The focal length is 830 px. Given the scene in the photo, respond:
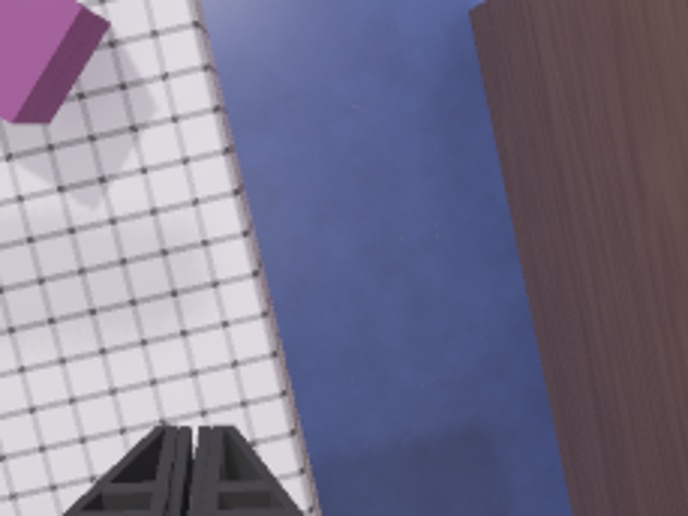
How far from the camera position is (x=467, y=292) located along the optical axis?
990 mm

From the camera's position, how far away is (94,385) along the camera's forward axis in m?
0.23

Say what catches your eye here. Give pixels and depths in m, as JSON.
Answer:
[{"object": "cube", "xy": [1, 34], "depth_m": 0.183}]

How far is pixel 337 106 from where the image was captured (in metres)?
0.94

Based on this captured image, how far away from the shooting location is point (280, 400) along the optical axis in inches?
9.25

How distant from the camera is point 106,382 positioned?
23.1 cm

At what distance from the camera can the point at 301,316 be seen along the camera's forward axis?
3.220 feet

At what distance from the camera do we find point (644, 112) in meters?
0.55
